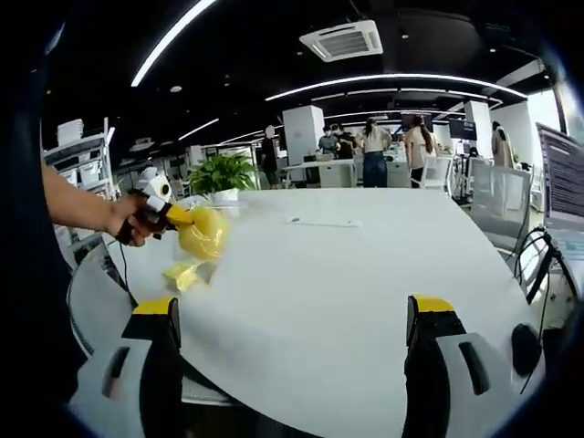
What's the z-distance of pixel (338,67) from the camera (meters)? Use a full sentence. The distance between the camera and pixel (338,67) comes out to 2.80 m.
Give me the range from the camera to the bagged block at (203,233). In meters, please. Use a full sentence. From the lens, the bagged block at (203,233) is about 0.26 m away.
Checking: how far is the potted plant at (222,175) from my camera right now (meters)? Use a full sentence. The distance between the camera and the potted plant at (222,175) comes out to 0.91 m.
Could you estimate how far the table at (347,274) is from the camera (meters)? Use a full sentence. The distance between the lens and the table at (347,274) is 0.39 m.
